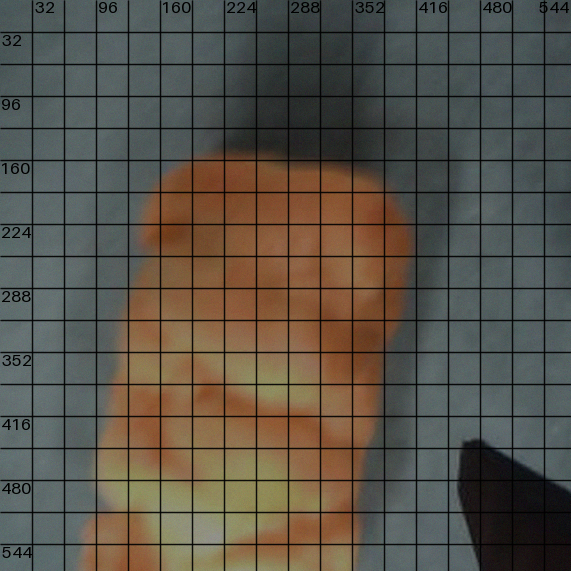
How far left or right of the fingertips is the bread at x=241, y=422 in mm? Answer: right: 12
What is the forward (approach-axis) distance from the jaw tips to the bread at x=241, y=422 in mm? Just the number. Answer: 31
